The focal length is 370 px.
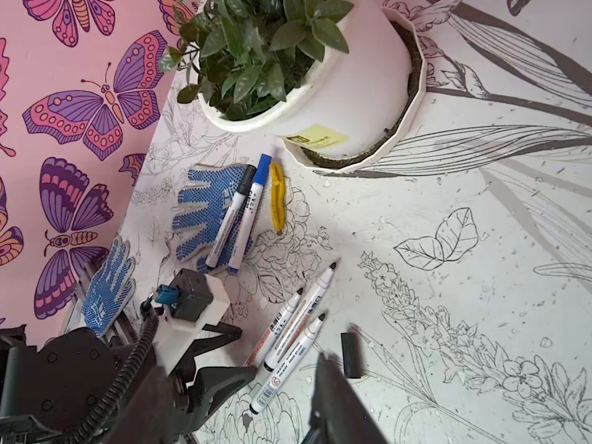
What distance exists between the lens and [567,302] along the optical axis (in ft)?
0.883

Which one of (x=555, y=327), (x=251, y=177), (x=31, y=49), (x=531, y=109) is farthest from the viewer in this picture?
(x=31, y=49)

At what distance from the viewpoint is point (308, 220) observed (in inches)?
15.86

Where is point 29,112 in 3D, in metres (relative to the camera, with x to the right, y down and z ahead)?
(-0.463, -0.176, 0.562)

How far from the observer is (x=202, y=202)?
1.694 ft

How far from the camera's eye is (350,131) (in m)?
0.324

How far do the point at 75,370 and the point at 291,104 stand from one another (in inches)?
8.95

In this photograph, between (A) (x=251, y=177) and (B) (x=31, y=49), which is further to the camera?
(B) (x=31, y=49)

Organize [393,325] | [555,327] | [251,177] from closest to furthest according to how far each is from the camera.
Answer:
[555,327]
[393,325]
[251,177]

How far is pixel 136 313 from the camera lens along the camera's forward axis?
587 mm

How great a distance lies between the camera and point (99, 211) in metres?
0.718

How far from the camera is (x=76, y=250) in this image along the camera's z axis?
0.715 metres

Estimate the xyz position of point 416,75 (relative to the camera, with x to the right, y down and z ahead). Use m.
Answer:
(0.106, -0.125, 0.339)

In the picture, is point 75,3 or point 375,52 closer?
point 375,52

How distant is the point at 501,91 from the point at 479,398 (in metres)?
0.212

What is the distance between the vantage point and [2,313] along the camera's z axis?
0.662 metres

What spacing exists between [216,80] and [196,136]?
11.83 inches

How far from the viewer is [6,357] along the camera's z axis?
0.250 meters

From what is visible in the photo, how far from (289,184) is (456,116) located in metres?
0.179

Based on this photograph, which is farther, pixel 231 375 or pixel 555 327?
pixel 231 375

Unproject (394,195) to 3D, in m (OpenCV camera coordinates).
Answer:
(0.085, -0.025, 0.348)

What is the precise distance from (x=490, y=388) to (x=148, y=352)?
0.243 meters

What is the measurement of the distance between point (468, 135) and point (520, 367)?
0.521ft
